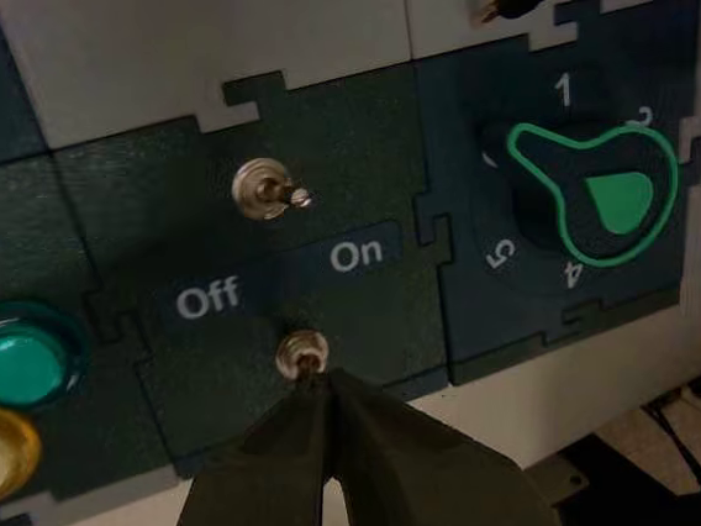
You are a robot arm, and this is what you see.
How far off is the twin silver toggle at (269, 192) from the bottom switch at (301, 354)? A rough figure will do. Approximately 5 cm.
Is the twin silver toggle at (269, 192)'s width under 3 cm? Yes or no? yes
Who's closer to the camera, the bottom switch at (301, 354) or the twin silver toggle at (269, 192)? Going with the twin silver toggle.
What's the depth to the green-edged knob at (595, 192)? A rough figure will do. The depth is 15 cm.
